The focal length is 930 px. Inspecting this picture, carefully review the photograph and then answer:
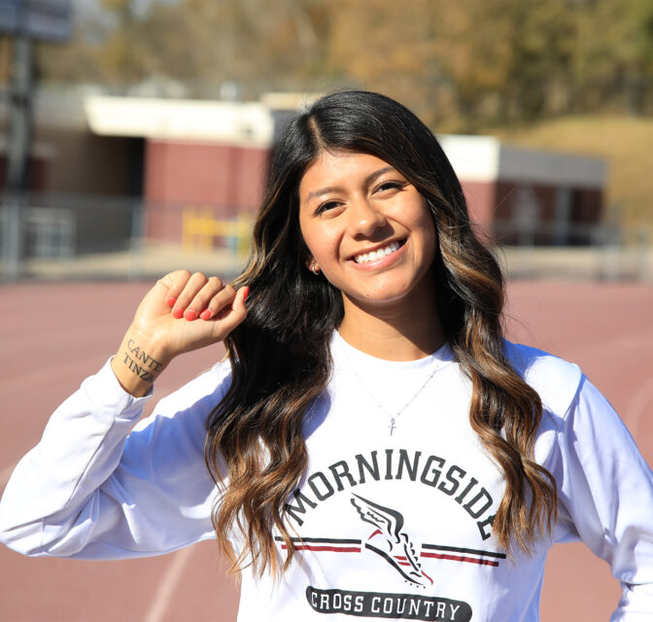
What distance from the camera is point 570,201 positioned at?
1513 inches

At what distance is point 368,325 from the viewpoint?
2135 mm

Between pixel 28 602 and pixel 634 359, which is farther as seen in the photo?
pixel 634 359

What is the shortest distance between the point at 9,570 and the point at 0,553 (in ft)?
0.83

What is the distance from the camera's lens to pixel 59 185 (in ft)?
103

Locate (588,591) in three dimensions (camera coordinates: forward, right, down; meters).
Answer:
(4.93, 1.38, 1.48)

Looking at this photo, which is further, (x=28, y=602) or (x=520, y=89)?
(x=520, y=89)

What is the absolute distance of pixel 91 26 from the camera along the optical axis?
7931 cm

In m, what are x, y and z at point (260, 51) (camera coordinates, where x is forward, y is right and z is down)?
(77.75, -5.46, -21.55)

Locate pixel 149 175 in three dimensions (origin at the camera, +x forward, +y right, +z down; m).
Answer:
(32.09, -6.09, -4.66)

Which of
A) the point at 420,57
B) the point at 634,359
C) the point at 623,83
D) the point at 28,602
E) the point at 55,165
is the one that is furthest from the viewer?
the point at 623,83

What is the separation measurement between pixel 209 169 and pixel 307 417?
29.6 m

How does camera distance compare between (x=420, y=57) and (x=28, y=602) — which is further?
(x=420, y=57)

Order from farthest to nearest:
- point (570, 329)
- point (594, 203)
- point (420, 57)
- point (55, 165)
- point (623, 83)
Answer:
point (623, 83), point (420, 57), point (594, 203), point (55, 165), point (570, 329)

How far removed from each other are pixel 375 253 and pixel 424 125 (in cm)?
32

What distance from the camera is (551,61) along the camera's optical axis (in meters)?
69.8

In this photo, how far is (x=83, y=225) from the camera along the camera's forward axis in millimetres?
28016

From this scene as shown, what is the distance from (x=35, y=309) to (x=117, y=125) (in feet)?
58.9

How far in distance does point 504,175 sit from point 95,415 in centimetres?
3200

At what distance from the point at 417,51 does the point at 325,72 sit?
6.38 meters

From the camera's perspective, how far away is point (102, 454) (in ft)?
5.90

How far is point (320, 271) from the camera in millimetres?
2334

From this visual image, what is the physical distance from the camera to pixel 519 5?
212 ft
